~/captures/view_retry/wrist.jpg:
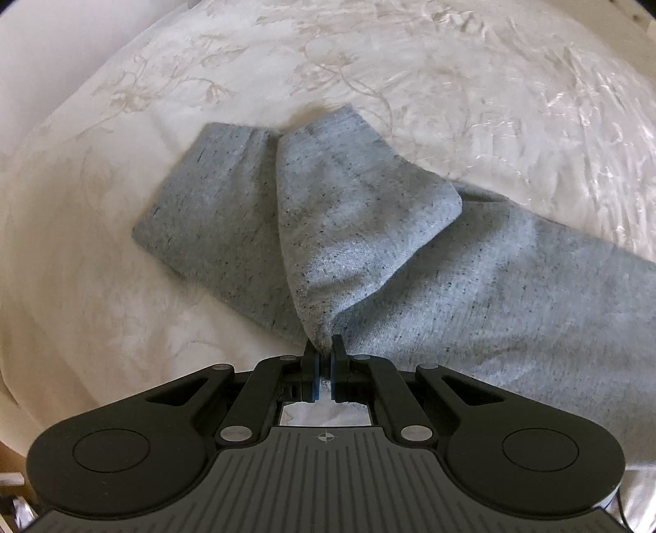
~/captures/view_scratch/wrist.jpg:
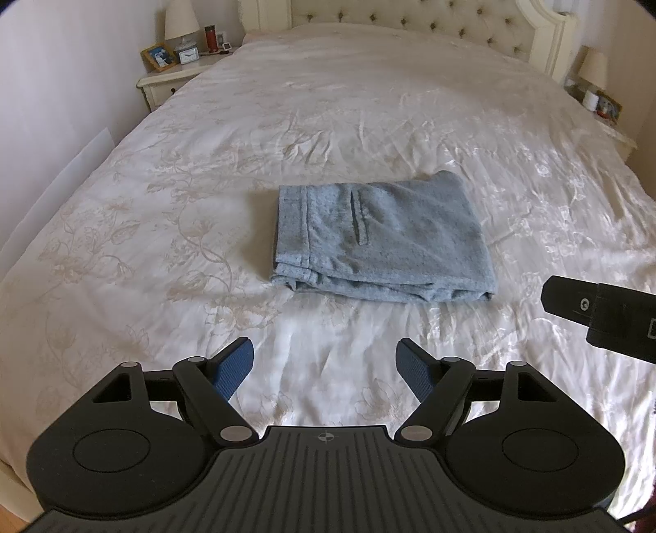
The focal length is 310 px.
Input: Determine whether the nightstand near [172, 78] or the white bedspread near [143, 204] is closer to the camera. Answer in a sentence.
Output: Between the nightstand near [172, 78] and the white bedspread near [143, 204], the one closer to the camera is the white bedspread.
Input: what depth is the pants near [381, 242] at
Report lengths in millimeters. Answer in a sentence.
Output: The z-distance from the camera to the pants near [381, 242] is 388 mm.
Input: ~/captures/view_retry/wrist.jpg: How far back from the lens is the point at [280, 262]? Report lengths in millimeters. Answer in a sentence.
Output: The camera is separated from the point at [280, 262] by 205 mm.
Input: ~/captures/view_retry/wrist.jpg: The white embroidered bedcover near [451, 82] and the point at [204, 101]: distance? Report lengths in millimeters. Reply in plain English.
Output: Straight-line distance, the white embroidered bedcover near [451, 82] to the point at [204, 101]: 270 mm.
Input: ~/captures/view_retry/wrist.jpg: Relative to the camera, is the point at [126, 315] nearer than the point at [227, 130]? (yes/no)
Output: Yes
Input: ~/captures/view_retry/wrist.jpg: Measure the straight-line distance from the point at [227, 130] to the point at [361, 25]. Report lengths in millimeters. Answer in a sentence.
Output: The real-world distance between the point at [227, 130] and the point at [361, 25] is approximately 264 mm.
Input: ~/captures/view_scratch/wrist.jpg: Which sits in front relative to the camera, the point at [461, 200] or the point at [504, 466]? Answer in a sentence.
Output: Between the point at [461, 200] and the point at [504, 466], the lens is nearest to the point at [504, 466].
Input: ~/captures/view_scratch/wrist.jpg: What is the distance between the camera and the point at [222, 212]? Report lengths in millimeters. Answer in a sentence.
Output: The point at [222, 212] is at a depth of 468 mm.
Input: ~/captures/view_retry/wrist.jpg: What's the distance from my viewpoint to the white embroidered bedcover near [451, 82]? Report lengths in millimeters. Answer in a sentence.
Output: The z-distance from the camera to the white embroidered bedcover near [451, 82] is 266 mm.
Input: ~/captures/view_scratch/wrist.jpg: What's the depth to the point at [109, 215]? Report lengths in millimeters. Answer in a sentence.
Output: The point at [109, 215] is at a depth of 460 mm.
